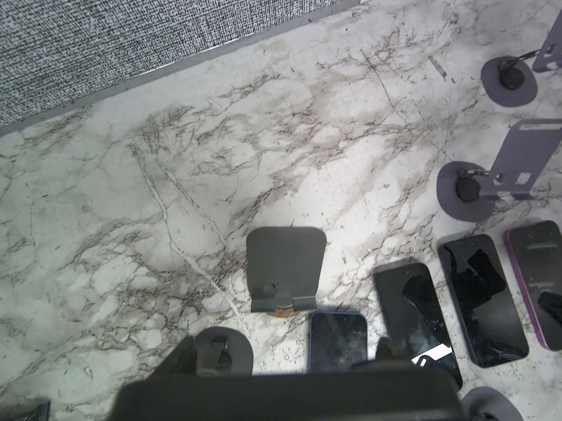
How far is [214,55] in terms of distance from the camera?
36.7 centimetres

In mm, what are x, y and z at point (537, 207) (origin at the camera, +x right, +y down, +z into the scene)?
(350, -3, 321)

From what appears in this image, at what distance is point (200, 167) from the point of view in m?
0.328

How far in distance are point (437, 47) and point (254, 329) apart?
469mm

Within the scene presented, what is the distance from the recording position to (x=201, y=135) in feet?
1.105

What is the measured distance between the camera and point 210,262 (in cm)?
30.5

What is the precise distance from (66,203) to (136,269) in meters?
0.132

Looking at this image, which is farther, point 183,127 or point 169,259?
point 183,127

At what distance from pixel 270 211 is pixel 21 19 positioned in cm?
35.4

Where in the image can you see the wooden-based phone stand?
(286, 263)

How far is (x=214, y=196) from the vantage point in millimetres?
321

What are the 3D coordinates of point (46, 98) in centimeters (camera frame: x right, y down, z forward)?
(-34.3, -15.3, 34.8)

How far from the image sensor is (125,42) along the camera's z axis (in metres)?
0.333

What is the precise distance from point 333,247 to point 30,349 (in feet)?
1.280

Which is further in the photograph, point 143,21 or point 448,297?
point 143,21

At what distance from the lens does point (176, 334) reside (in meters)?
0.288

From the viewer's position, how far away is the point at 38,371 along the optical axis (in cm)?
28.0

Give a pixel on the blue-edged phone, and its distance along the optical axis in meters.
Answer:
(338, 340), 0.283 meters

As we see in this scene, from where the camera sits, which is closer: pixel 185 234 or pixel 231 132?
pixel 185 234
